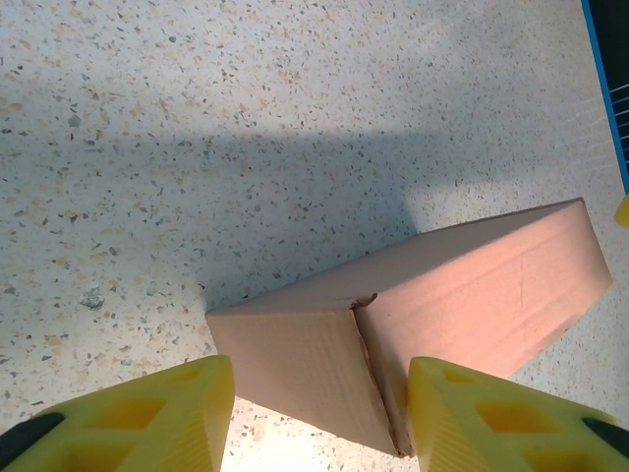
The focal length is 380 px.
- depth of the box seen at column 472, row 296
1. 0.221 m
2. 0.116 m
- 2.
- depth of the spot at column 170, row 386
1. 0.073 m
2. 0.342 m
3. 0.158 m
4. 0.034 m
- 1.
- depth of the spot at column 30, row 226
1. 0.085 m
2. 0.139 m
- 2.
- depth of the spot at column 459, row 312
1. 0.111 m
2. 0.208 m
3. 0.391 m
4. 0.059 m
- 1.
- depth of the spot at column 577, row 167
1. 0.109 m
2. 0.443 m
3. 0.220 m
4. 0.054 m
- 2.
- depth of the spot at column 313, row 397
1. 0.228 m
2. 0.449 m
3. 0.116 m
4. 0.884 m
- 3.
